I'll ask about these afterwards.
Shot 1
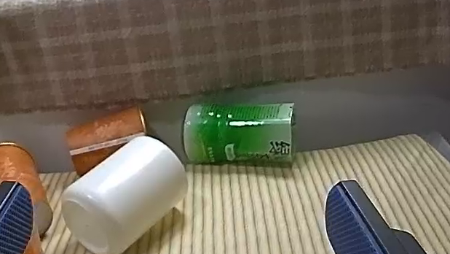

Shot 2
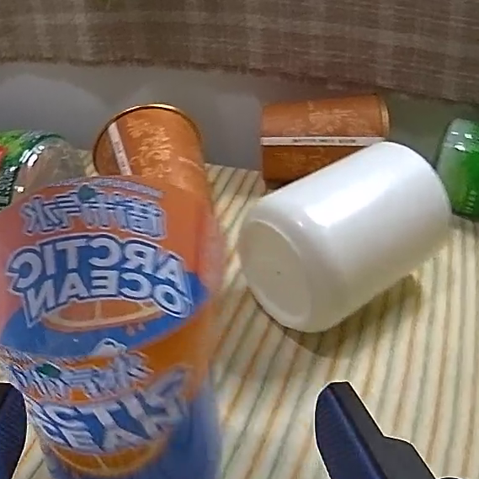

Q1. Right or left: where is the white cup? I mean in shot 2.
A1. Right

